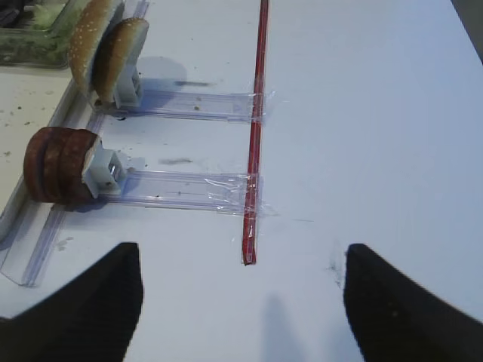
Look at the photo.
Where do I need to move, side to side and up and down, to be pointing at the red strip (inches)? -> 0.8 to the right; 0.4 up
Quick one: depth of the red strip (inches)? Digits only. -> 16.6
